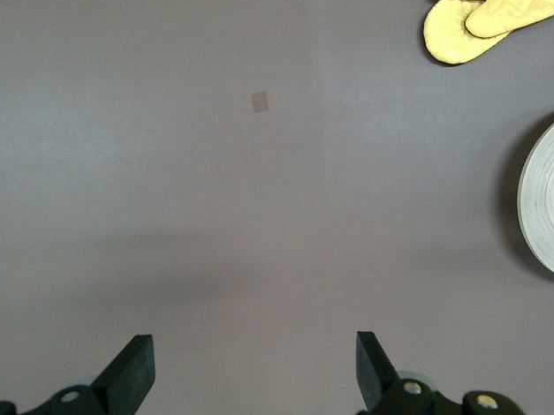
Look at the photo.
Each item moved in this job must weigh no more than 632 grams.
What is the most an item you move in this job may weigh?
632 grams
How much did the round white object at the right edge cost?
I can't tell its price.
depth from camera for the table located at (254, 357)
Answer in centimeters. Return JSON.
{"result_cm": 59.5}
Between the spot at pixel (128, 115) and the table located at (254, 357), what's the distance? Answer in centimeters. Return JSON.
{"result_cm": 45.7}
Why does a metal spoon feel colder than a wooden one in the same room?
Metal conducts heat away from the skin faster than wood does.
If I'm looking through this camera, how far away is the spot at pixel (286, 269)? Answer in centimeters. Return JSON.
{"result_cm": 57.3}
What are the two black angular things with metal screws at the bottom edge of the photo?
They are the fingers of your own gripper.
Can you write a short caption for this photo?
A mostly bare grey surface with a soft yellow item and a pale round object partly in view on the right.
